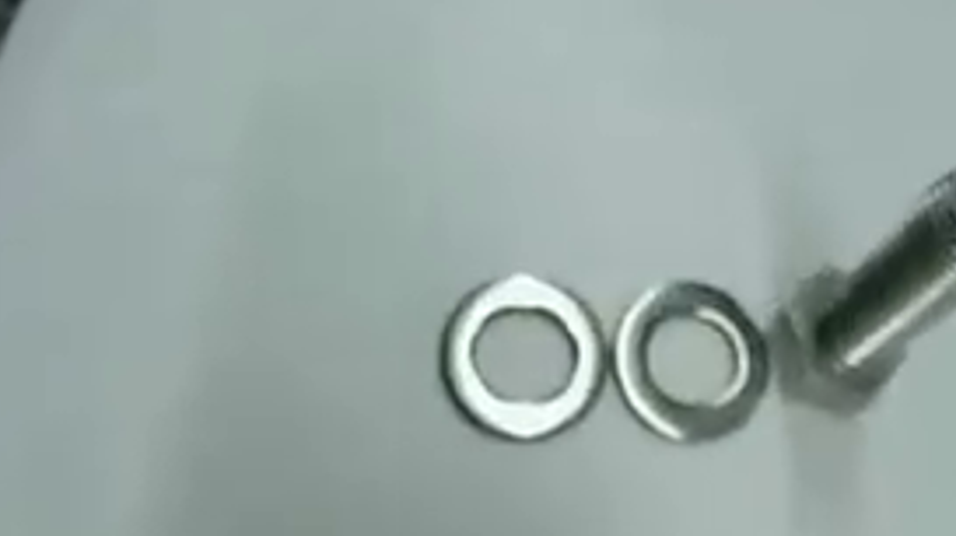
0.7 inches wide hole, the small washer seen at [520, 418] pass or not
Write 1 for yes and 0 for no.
0

